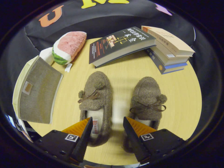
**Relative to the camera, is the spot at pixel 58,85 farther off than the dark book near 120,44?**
yes

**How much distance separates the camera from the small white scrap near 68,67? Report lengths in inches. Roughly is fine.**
approx. 12in

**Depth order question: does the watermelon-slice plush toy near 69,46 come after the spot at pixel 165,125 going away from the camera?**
yes

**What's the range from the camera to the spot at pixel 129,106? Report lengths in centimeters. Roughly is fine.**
approx. 19cm

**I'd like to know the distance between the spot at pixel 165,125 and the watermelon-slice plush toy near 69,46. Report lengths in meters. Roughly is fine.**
approx. 0.50m

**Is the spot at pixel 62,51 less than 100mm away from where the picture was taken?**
no

